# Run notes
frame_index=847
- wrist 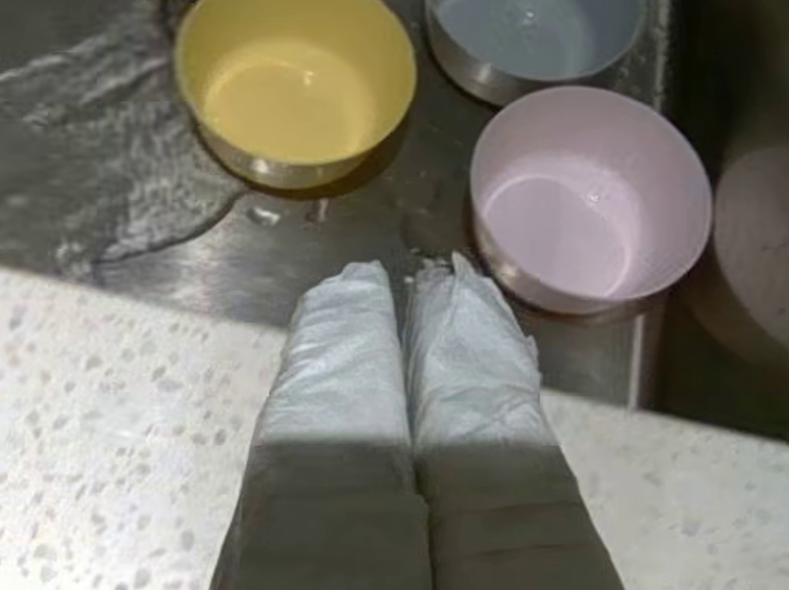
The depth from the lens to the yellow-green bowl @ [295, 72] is 19.4in.
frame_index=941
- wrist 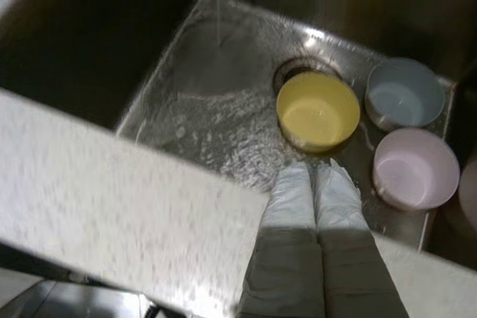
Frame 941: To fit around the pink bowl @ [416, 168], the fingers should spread 4.1in.
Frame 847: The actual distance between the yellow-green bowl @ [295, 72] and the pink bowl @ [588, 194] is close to 6.0in.
